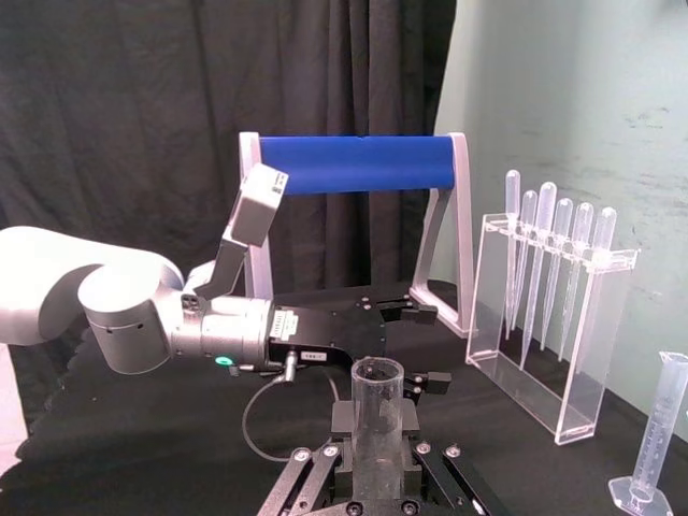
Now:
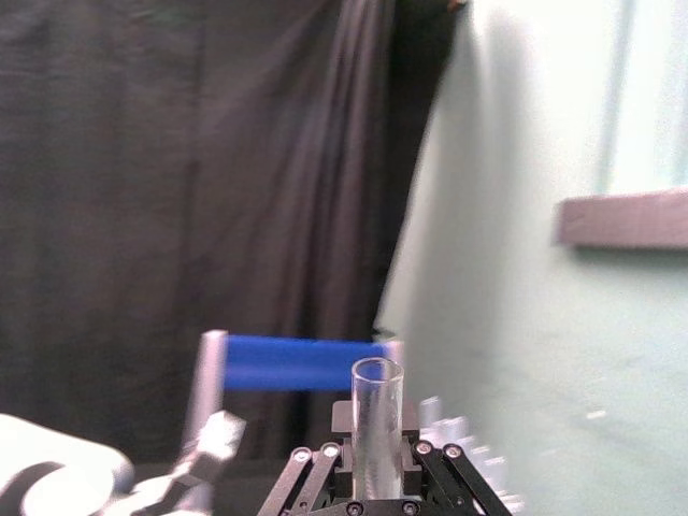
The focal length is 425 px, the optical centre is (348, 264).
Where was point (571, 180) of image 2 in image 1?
out of view
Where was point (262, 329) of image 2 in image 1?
hidden
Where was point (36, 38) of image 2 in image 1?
out of view
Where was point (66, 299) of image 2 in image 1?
[65, 192]
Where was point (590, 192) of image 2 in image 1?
out of view
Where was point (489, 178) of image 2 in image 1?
out of view
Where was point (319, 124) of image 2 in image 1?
out of view
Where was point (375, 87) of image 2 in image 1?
out of view
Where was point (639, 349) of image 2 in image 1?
out of view
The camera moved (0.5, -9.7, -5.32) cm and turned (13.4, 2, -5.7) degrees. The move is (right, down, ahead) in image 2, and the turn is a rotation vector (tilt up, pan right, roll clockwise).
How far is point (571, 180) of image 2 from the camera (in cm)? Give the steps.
Match in image 1: out of view, so can't triangulate
Estimated depth ≈ 85.6 cm
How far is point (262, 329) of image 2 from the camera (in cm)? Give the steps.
Match in image 1: hidden, so can't triangulate
Estimated depth ≈ 116.1 cm
